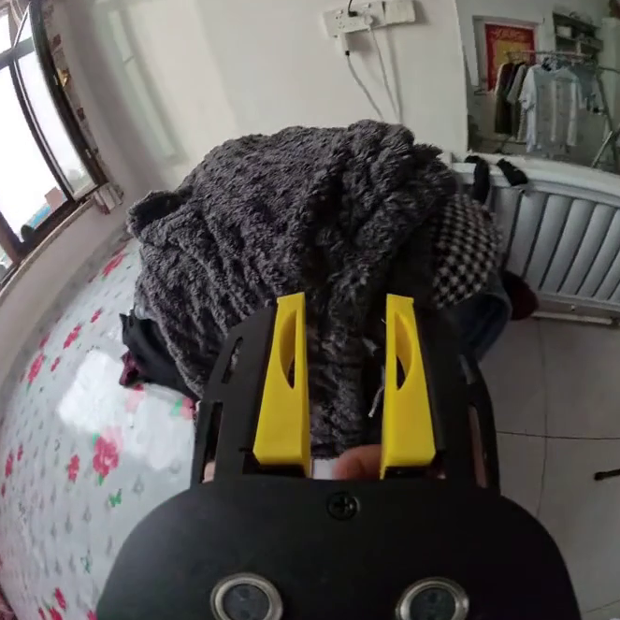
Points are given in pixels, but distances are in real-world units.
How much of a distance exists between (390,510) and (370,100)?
86.3 centimetres

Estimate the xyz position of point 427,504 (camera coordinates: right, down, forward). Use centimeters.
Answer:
(2.4, 4.1, 4.2)

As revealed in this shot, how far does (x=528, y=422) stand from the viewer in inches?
30.23

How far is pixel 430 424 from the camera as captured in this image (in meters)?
0.06

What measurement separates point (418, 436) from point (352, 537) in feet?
0.11

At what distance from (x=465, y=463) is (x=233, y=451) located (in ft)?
0.20

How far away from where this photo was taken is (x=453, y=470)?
5.2 centimetres

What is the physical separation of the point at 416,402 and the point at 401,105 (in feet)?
2.67

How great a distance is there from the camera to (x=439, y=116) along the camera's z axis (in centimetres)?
54.9

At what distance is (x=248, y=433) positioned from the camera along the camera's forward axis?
6.7 cm

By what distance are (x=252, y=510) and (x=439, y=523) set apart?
3.9 centimetres

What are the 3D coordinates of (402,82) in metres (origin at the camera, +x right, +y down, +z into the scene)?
(0.235, -0.612, 0.516)

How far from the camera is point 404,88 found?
527 mm

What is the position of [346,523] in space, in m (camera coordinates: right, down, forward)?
(0.006, 0.043, 0.042)

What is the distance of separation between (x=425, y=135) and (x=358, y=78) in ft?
0.84

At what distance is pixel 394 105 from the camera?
1.907ft

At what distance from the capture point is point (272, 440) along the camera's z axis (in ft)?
0.21

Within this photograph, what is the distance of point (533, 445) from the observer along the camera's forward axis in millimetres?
725
